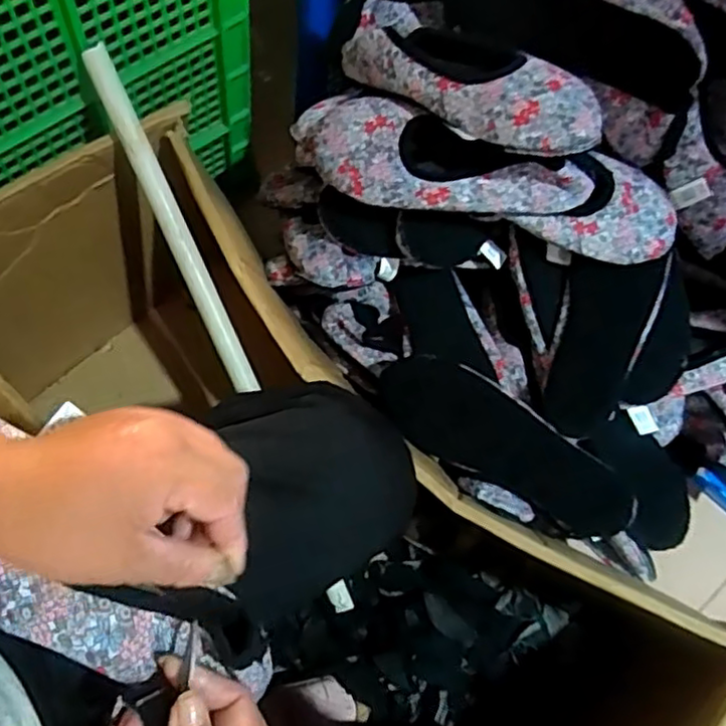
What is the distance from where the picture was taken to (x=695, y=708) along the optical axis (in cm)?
52.4

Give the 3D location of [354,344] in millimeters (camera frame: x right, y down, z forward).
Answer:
(-11, -20, 736)

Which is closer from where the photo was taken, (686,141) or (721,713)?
(721,713)

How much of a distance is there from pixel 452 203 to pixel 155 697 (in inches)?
18.93

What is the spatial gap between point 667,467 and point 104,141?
681 mm

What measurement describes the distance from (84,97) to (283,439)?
0.430m

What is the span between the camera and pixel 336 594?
0.733 m

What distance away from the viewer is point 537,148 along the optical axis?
56.6 centimetres

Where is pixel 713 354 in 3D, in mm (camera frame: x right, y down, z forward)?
(371, -8, 749)

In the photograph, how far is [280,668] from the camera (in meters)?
0.742

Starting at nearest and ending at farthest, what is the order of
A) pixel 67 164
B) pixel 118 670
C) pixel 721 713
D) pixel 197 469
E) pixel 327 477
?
pixel 197 469 < pixel 118 670 < pixel 327 477 < pixel 721 713 < pixel 67 164

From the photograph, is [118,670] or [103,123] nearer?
[118,670]

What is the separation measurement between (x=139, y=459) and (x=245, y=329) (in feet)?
1.328

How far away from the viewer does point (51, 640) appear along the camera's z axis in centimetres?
34.9

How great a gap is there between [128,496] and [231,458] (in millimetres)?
58

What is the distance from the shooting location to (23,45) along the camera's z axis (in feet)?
1.852

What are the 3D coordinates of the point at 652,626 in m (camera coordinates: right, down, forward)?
(0.259, 0.239, 0.624)

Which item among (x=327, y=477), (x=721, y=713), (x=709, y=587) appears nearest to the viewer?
(x=327, y=477)

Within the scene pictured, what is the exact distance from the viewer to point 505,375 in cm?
70.9

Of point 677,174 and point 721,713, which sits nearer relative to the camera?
point 721,713

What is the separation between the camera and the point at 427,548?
776 mm

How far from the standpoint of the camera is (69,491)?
10.64 inches

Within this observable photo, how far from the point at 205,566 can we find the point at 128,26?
1.804 ft
